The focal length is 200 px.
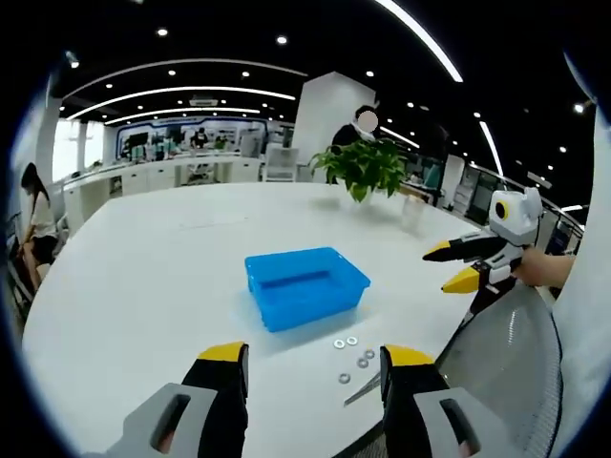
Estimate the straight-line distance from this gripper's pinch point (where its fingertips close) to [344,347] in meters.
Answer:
0.153

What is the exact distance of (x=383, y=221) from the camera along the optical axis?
791 millimetres

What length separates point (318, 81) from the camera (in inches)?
108.23

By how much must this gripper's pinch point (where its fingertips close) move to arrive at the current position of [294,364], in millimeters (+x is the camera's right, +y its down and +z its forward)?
(-29, 78, 98)

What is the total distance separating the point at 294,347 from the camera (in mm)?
236

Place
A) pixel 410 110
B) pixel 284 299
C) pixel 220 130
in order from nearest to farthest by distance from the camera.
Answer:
pixel 284 299 < pixel 410 110 < pixel 220 130

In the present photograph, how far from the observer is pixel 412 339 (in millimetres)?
269

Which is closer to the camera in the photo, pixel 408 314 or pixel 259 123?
pixel 408 314

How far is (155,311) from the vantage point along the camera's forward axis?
0.221m

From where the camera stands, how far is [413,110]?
3.216 meters

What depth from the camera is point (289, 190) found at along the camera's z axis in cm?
102.1

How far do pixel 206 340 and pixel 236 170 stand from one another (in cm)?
275.1

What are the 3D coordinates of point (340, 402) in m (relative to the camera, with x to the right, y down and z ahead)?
(0.026, 0.167, 0.174)

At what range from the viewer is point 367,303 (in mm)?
334

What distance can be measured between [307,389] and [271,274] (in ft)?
0.654

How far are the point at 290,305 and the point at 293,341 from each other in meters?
0.052

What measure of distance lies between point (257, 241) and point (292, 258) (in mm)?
164

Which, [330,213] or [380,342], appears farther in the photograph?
[330,213]

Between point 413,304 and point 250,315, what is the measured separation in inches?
11.50

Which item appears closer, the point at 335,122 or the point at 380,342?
the point at 380,342

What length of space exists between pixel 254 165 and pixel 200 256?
2.597m

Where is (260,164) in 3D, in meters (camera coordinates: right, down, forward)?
(-0.813, -1.236, 2.666)

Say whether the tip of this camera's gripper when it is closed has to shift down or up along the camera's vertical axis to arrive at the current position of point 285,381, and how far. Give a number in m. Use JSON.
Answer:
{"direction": "down", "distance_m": 0.089}

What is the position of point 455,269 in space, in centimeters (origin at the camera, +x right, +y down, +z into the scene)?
(43.1, 6.1, 51.4)

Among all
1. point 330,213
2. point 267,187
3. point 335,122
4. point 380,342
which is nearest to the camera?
point 380,342

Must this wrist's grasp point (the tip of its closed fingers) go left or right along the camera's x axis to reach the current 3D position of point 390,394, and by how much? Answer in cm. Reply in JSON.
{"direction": "right", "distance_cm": 2.7}

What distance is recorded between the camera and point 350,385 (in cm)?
19.4
